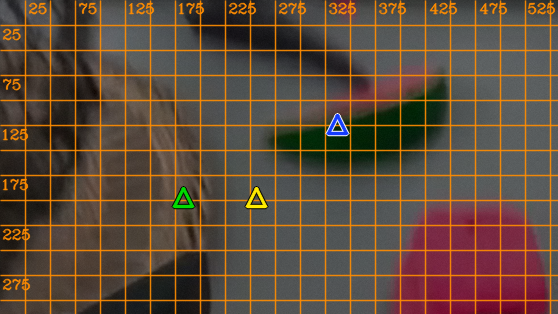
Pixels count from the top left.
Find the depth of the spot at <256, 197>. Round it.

37 cm.

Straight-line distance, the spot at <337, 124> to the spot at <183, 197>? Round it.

10 cm.

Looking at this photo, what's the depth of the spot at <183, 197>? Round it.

36 cm.

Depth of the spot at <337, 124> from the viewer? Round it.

38 cm.

